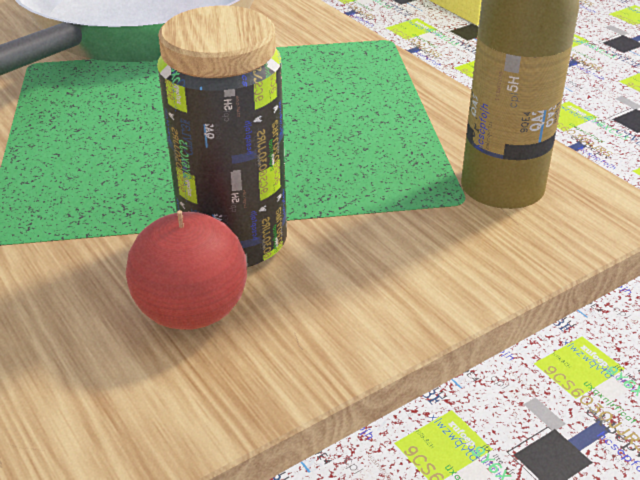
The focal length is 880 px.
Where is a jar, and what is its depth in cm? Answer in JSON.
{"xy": [226, 122], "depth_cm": 48.9}
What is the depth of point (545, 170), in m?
0.61
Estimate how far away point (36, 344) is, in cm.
51.1
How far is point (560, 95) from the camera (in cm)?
57.2
